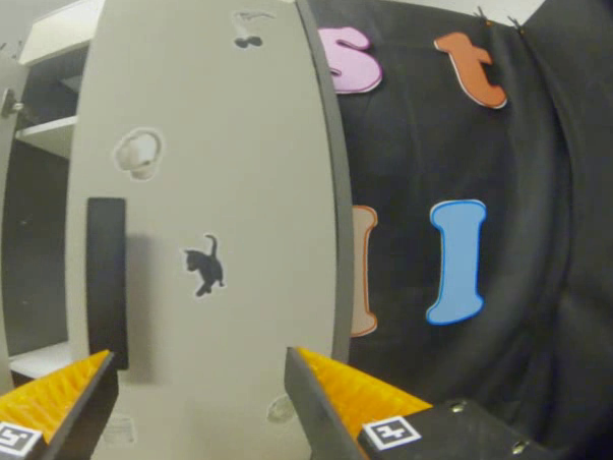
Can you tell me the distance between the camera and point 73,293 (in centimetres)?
19.8

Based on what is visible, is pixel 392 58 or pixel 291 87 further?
pixel 392 58

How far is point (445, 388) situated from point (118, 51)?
966 millimetres

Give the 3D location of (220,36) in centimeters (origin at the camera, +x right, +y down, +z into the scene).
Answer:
(-7.3, -23.2, 27.9)

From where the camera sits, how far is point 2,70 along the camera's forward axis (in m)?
0.281

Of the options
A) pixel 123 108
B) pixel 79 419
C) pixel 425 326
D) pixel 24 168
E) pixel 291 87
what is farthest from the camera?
pixel 425 326

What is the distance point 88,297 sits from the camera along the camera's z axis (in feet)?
0.643

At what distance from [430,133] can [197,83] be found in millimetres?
610

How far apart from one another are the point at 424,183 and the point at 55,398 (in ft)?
2.458

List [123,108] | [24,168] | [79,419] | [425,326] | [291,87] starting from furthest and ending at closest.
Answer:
1. [425,326]
2. [24,168]
3. [291,87]
4. [123,108]
5. [79,419]

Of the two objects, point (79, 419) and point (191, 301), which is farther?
point (191, 301)

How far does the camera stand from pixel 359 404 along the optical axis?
0.101 meters

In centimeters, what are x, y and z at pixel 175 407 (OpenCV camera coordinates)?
(-10.4, 18.7, 23.9)

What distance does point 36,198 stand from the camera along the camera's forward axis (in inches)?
16.23

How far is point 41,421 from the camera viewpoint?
0.189 ft

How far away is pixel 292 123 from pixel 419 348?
642mm

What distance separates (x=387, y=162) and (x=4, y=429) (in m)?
0.749

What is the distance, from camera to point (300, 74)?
1.073ft

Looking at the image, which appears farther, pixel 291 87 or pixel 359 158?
pixel 359 158

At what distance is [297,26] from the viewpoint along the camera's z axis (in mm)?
338

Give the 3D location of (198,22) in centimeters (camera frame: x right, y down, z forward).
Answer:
(-9.3, -25.1, 26.7)

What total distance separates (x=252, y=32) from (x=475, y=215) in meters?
0.648

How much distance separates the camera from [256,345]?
28.3cm
